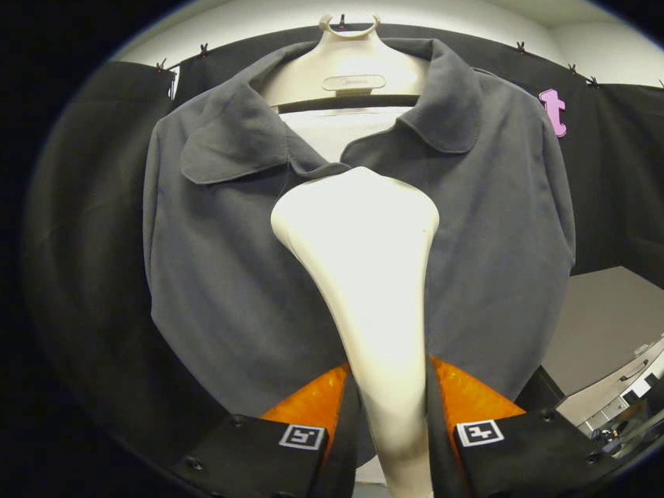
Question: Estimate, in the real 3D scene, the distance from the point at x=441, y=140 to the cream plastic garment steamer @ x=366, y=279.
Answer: It's about 0.148 m.

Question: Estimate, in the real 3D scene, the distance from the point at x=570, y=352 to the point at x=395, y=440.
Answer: It's about 0.366 m.

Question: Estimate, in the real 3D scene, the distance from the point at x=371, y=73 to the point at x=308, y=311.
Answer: It's about 0.238 m.

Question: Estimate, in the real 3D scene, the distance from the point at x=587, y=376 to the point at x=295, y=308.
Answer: It's about 0.414 m.

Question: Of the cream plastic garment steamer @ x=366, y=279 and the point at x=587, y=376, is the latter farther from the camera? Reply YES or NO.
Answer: YES

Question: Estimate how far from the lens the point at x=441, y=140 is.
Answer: I'd say 0.175 m.

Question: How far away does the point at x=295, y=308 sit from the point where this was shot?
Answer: 0.204 m from the camera.

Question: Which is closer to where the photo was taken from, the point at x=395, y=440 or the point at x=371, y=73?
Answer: Going with the point at x=395, y=440.

